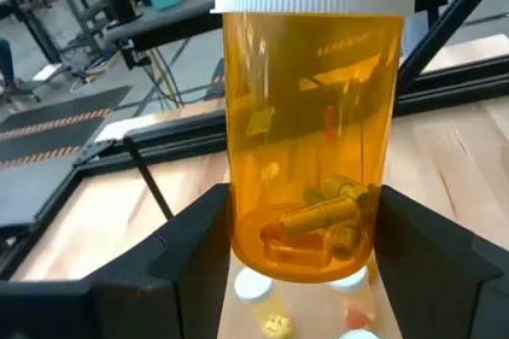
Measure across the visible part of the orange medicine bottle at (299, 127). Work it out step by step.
Actual size ≈ 3.7 cm
Edge pixels: (227, 126), (388, 130)
Apparent size = √((388 - 227)² + (130 - 126)²) = 161 px
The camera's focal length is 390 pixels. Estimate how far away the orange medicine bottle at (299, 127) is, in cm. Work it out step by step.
Distance = focal length · actual size / apparent size = 390 · 3.7 / 161 = 9.0 cm
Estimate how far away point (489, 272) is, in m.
0.061
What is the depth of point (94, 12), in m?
4.207
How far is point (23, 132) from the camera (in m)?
3.348
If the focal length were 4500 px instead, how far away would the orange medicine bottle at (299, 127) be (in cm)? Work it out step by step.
Distance = focal length · actual size / apparent size = 4500 · 3.7 / 161 = 103.4 cm
